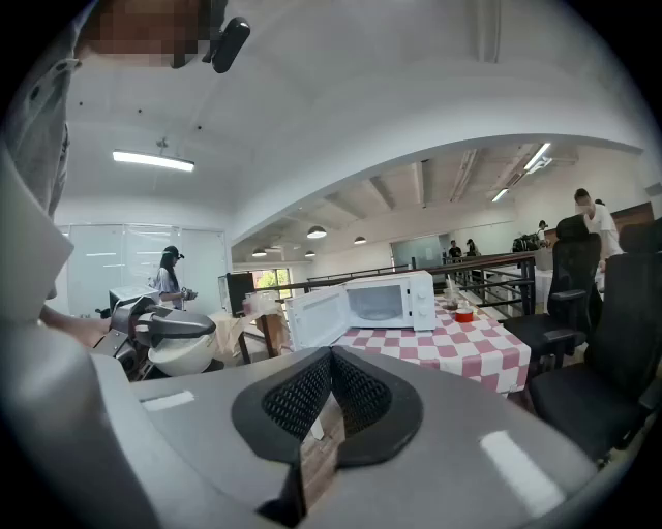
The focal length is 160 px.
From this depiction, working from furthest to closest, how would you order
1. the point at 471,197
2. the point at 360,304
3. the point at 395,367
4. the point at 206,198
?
the point at 471,197
the point at 206,198
the point at 360,304
the point at 395,367

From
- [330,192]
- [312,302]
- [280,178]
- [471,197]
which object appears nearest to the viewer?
[312,302]

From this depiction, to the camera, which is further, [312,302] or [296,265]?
[296,265]

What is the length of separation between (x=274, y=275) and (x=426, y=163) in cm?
540.1

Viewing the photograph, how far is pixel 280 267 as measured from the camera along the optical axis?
5117 mm

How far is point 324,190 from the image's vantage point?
6.192 ft

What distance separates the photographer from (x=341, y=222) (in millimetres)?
5775

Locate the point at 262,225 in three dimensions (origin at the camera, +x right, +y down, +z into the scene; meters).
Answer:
(-1.283, -0.734, 2.669)

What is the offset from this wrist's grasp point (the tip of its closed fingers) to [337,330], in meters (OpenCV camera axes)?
(0.032, 0.257, 0.613)

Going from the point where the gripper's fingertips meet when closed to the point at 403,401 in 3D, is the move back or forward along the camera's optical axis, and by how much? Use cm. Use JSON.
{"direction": "back", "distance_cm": 6.0}

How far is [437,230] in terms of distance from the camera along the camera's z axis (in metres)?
4.636

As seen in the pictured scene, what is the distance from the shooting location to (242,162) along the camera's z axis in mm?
2561

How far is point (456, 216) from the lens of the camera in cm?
423.2

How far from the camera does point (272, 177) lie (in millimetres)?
2362

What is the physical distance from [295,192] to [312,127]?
3.527 feet

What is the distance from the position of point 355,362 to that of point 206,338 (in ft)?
0.592

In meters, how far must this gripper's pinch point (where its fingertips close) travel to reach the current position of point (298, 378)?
0.040

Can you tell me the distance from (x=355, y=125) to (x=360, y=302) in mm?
2098

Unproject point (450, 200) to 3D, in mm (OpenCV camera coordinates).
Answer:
(3954, -2181, 4289)

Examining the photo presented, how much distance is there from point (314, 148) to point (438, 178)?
3.595m

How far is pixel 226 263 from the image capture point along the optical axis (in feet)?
9.753

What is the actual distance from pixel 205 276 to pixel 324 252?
3.880 m

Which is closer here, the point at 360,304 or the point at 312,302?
the point at 312,302

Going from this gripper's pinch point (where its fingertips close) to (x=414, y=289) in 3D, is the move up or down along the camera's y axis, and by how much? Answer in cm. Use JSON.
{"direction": "down", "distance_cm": 4.9}

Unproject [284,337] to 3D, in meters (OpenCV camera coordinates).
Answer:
(-0.689, 1.041, 2.104)

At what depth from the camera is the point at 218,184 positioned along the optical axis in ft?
9.269
